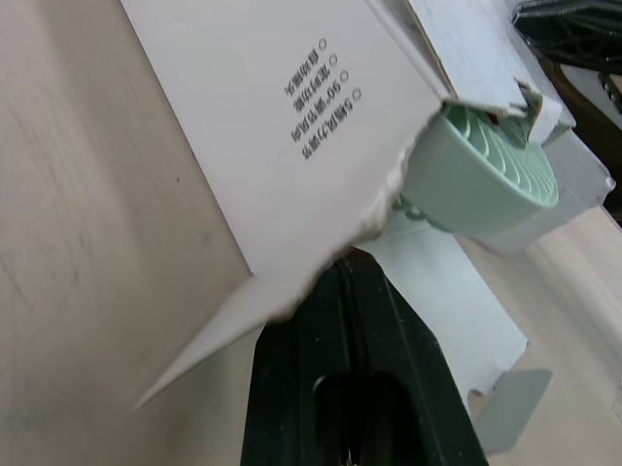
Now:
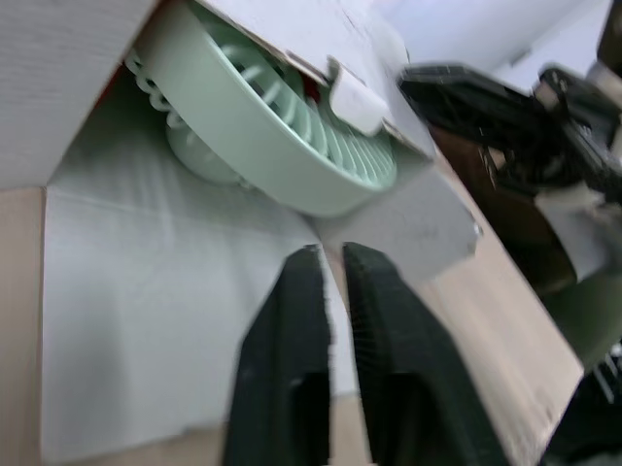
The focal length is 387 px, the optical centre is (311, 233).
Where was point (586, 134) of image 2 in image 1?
out of view
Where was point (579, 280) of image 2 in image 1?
out of view
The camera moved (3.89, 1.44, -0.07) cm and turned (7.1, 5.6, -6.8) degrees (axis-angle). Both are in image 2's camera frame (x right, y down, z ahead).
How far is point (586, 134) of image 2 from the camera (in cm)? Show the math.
Same point in image 1: out of view, so can't triangulate
Estimated depth ≈ 18.2 cm
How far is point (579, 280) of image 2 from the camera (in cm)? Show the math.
Same point in image 1: out of view, so can't triangulate
Estimated depth ≈ 81.6 cm
